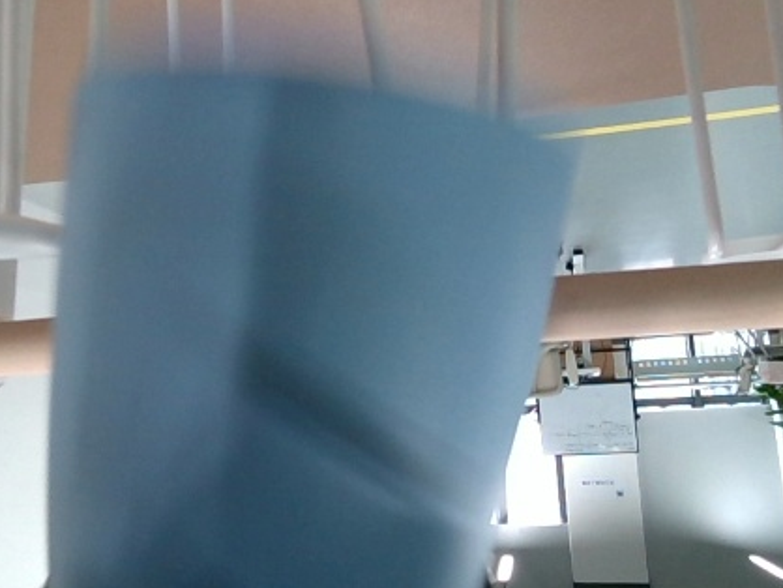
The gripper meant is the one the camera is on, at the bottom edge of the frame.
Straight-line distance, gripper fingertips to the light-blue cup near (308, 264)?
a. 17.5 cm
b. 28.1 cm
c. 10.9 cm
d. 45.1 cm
c.
